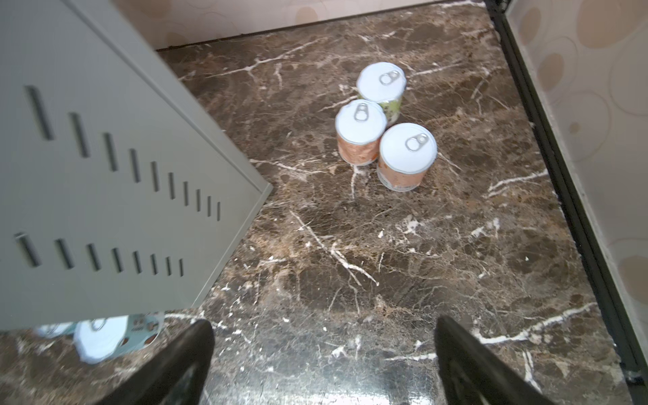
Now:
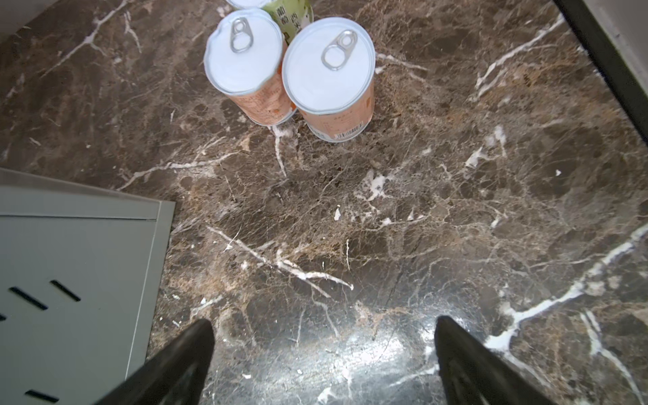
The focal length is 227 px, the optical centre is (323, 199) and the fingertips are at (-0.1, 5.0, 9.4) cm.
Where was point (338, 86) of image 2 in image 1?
[411, 160]
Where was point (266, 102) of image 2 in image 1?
[361, 151]
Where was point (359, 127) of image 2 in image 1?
[411, 186]
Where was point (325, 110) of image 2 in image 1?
[400, 170]
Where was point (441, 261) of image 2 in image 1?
[441, 288]
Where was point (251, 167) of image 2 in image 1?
[332, 184]
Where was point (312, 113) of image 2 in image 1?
[391, 169]
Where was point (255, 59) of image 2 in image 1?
[366, 127]
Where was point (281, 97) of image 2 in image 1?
[370, 152]
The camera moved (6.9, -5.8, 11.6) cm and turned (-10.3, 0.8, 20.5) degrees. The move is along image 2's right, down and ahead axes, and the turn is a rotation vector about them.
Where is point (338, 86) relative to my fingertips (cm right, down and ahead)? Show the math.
Match in image 1: (411, 160)
Lens distortion: small
Without the rotation = (411, 160) rotated by (10.3, -0.8, -20.5) degrees = (385, 87)
Shift in x = 385 - 338 = 47 px
Pixels from centre = 385 - 323 = 62 px
Depth = (focal length · move right - pixels from centre · move ahead) / shift = (227 · 6.9 - 62 · 11.6) / 47 = (1566.3 - 719.2) / 47 = 847.1 / 47 = 18.0 cm
Right of the camera ≈ 1.2 cm
Down from the camera ≈ -8.4 cm
Offset = (right, down, depth) - fingertips = (1.2, -8.4, 18.0) - (-0.1, 5.0, 9.4) = (1.3, -13.4, 8.6) cm
Is that point where the fingertips would close? no
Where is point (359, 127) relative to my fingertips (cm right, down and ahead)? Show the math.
Match in image 1: (411, 186)
Lens distortion: small
Without the rotation = (411, 186) rotated by (10.3, -0.8, -20.5) degrees = (393, 114)
Shift in x = 393 - 359 = 34 px
Pixels from centre = 393 - 323 = 70 px
Depth = (focal length · move right - pixels from centre · move ahead) / shift = (227 · 6.9 - 70 · 11.6) / 34 = (1566.3 - 812) / 34 = 754.3 / 34 = 22.2 cm
Right of the camera ≈ 3.5 cm
Down from the camera ≈ -6.7 cm
Offset = (right, down, depth) - fingertips = (3.5, -6.7, 22.2) - (-0.1, 5.0, 9.4) = (3.6, -11.7, 12.8) cm
Is that point where the fingertips would close? no
